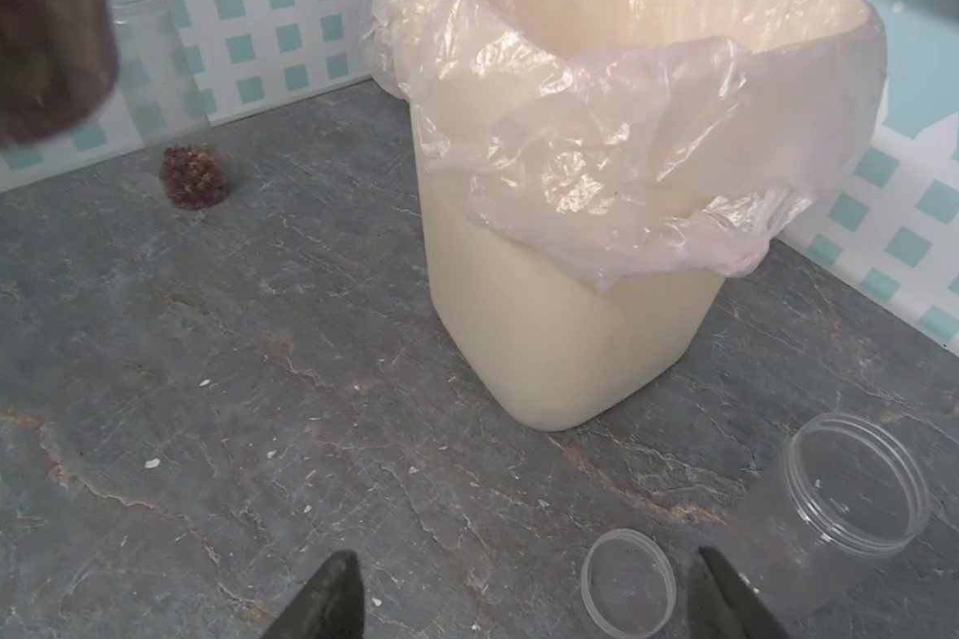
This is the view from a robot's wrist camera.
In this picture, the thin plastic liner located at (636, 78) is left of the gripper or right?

right

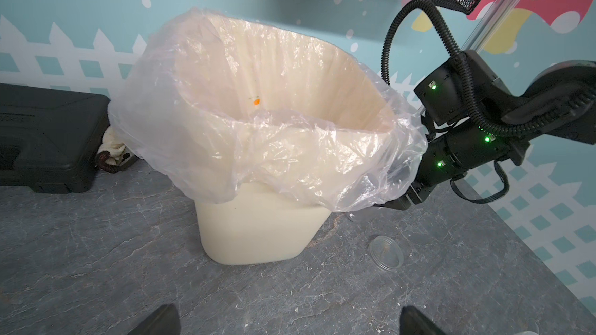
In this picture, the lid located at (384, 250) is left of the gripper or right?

right

